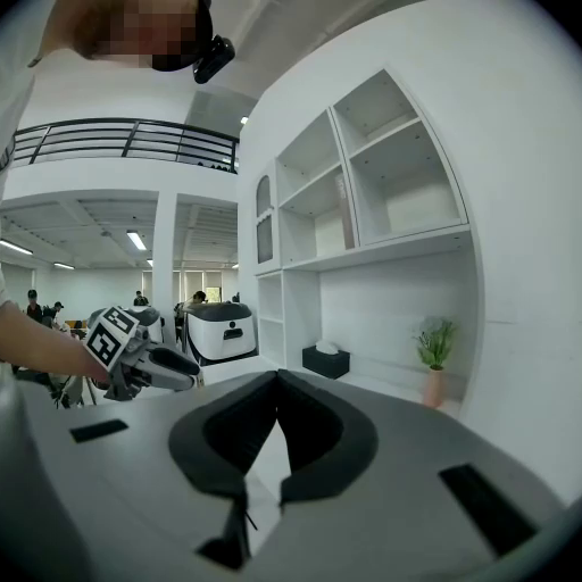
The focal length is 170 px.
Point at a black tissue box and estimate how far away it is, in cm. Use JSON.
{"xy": [325, 362], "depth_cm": 71.4}
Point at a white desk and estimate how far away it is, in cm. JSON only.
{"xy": [389, 384], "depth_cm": 55.5}
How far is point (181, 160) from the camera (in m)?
1.842
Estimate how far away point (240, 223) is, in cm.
189.6
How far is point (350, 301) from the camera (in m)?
0.763
